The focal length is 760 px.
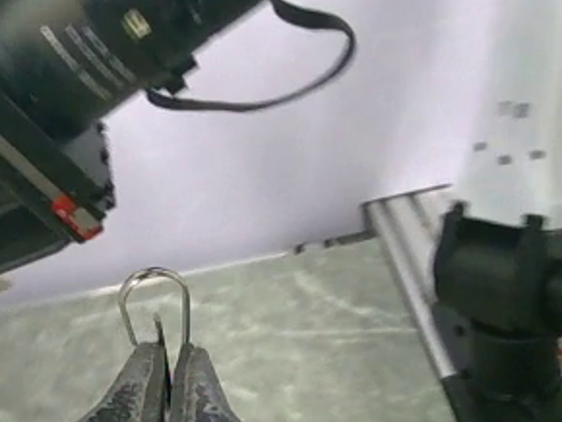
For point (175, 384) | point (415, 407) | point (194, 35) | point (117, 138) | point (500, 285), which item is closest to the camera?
point (175, 384)

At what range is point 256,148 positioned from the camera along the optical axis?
0.766m

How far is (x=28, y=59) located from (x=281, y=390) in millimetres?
426

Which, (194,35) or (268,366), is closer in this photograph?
(194,35)

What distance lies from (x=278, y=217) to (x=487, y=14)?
0.277 meters

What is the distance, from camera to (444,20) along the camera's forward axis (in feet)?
2.397

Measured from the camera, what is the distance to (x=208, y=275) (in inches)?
29.52

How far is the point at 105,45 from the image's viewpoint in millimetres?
219

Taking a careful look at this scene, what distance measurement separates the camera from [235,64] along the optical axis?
722 millimetres

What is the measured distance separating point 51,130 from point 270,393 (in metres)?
0.403

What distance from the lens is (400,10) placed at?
0.721 m

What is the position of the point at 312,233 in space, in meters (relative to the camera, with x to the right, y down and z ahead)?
(0.033, 0.025, 0.820)

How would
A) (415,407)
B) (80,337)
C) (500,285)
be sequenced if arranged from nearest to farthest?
(500,285) → (415,407) → (80,337)

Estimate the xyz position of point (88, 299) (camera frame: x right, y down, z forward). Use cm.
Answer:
(-19.4, 8.8, 74.5)

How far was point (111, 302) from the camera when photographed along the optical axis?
73.6 cm

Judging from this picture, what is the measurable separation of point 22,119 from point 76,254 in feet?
1.960

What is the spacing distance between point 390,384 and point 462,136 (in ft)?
1.012

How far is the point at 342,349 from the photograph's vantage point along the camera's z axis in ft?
2.046

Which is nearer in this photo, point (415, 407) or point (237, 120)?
point (415, 407)

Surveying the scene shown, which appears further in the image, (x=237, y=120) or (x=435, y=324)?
(x=237, y=120)

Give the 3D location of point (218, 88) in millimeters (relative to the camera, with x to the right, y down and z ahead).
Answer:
(-61, -116, 731)

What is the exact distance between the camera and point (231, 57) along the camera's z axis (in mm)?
719

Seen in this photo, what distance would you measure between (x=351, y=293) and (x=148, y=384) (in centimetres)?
57.9
